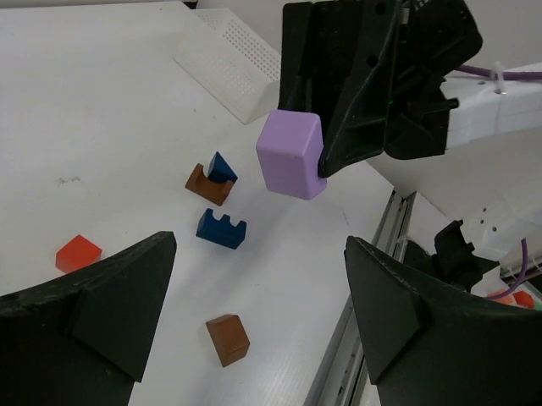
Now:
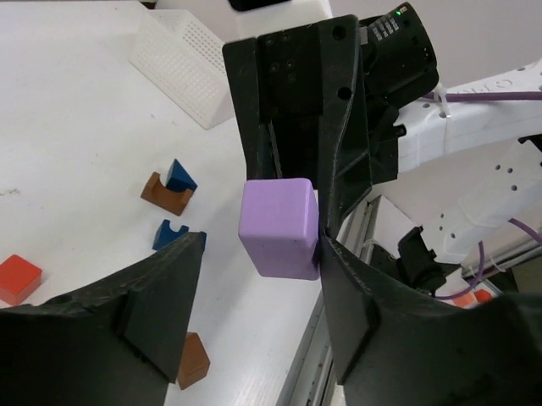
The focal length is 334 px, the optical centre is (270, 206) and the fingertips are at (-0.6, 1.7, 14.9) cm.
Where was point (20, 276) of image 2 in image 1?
[85, 253]
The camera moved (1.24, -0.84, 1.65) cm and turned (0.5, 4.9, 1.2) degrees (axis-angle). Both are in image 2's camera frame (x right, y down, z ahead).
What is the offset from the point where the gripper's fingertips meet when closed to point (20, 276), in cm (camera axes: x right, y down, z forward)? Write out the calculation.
In image 1: (85, 253)
Lens distortion: small
Corrected for the turn = (85, 253) rotated by (-0.5, -4.9, -1.2) degrees = (47, 263)
Disparity in x = 47 - 20 = 27 px
Pixels from centre = 47 - 270 = -223 px
Depth = (focal length · move right - pixels from centre · move ahead) / disparity = (334 · 1.24 - (-223) · 1.65) / 27 = (414.16 - (-367.95)) / 27 = 782.11 / 27 = 29.0 cm
Right of the camera ≈ -22.1 cm
Down from the camera ≈ 6.2 cm
From the fingertips = (right, down, depth) - fingertips = (-22.1, 6.2, 29.0) - (-0.6, 1.7, 14.9) = (-21.5, 4.5, 14.1) cm
If I closed now, would that point be between the fingertips? no
